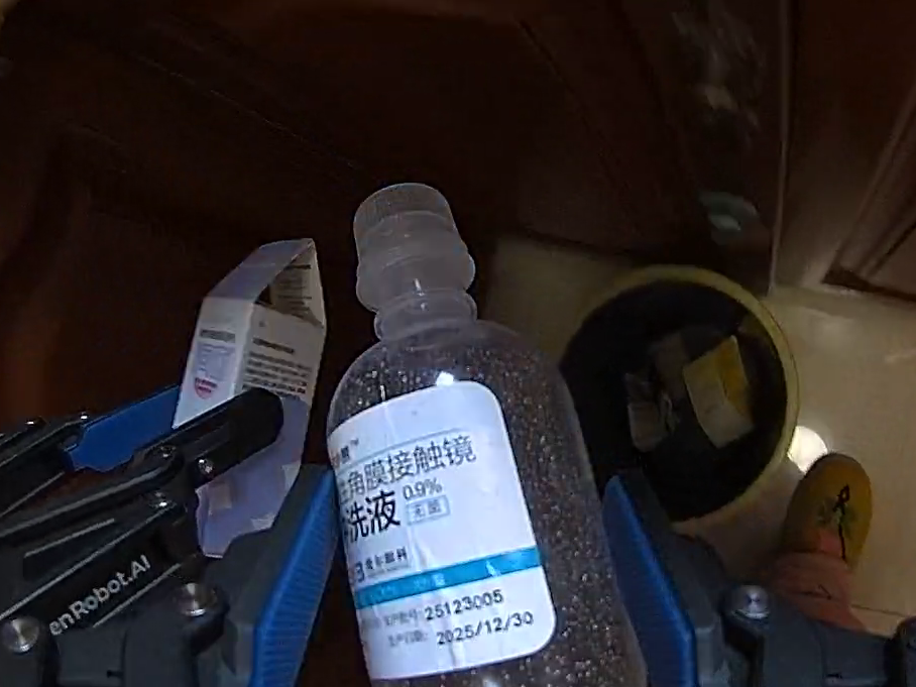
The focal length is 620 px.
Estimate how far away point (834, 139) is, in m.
0.245
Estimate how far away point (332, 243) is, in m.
0.523
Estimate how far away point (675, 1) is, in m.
0.162
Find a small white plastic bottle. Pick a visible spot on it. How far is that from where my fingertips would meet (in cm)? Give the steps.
Where the fingertips would meet: pixel (475, 489), depth ≈ 12.9 cm
Small white plastic bottle: pixel (499, 647), depth ≈ 8.8 cm
Forward = object depth − fingertip depth = 8.8 − 12.9 = -4.1 cm
Right of the fingertips ≈ 0.4 cm
Down from the fingertips ≈ 1.5 cm
Total distance = √(forward² + right² + down²) = √((-4.1)² + 0.4² + 1.5²) = 4.4 cm
